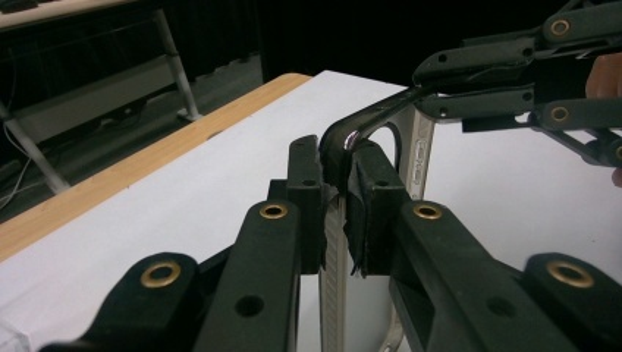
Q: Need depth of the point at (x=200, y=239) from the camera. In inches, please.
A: I'd say 12.0 inches.
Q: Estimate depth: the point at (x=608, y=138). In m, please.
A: That's 0.109 metres.
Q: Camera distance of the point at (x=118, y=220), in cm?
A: Estimated at 33.2 centimetres.
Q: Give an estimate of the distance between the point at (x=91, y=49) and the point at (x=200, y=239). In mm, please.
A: roughly 1770 millimetres
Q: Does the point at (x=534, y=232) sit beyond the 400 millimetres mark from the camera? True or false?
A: False
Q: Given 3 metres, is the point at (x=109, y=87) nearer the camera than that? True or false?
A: True
